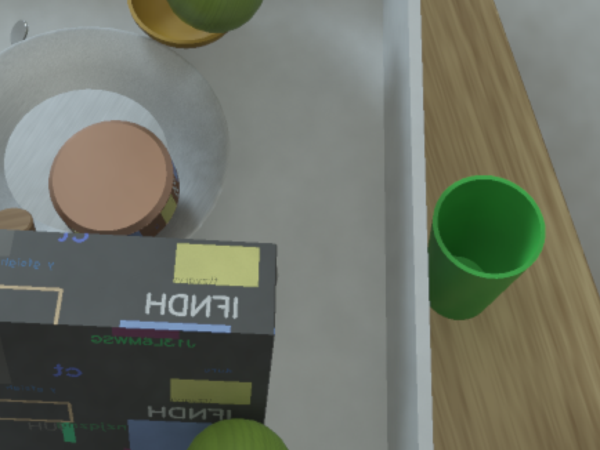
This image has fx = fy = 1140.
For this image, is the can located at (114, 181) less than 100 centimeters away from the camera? yes
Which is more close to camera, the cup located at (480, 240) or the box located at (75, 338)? the box
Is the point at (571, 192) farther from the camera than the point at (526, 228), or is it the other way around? the point at (571, 192)
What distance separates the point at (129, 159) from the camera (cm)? 76.1 centimeters
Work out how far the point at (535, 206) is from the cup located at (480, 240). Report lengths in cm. 7.5 centimeters
